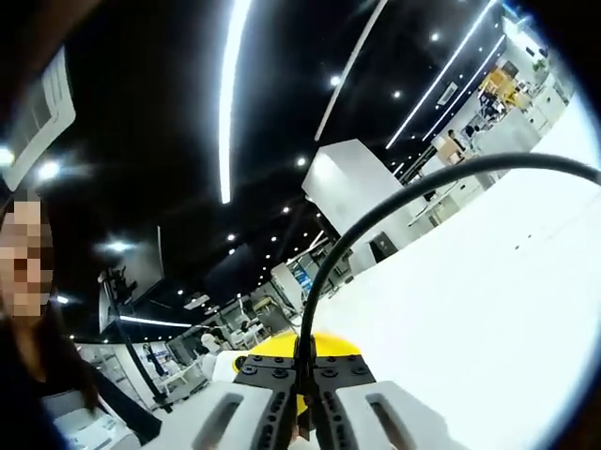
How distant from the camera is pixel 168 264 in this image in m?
3.602

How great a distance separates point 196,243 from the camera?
3689 mm

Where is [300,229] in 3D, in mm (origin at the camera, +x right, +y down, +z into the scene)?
(-86, -268, 5387)

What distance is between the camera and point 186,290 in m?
4.668

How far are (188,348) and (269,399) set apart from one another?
6651mm

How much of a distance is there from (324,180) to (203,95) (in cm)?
236.5

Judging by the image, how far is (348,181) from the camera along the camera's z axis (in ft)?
9.519

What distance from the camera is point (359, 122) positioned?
11.519 ft

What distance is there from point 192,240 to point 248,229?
1.362 m

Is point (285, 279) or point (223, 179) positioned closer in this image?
point (223, 179)

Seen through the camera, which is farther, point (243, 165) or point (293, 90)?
point (243, 165)

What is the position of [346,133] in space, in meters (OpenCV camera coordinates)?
(0.896, -2.214, 3.675)

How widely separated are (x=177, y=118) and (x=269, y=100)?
1.219 metres

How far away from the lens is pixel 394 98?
10.657ft

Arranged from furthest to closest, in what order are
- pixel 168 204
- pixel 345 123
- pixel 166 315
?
pixel 166 315, pixel 345 123, pixel 168 204

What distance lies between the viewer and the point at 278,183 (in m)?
3.822

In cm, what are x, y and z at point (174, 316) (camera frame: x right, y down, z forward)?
(-380.1, 226.6, 459.4)

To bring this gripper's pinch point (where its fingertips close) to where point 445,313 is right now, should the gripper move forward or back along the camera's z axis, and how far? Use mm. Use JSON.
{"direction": "forward", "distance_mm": 137}

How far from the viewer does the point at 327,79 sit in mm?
2186

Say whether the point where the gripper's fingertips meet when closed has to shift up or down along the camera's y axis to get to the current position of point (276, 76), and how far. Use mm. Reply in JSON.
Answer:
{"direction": "up", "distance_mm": 2049}

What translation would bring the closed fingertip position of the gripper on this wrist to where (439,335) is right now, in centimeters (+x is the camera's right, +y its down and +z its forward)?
(19.9, 9.5, 10.3)

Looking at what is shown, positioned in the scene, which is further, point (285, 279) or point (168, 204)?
point (285, 279)

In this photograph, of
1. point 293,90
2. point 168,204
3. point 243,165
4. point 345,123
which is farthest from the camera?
point 345,123

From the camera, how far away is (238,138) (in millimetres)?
2412

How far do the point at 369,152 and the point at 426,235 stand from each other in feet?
10.007

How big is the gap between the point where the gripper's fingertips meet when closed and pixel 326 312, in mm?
1010

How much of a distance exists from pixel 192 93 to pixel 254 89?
0.784 metres
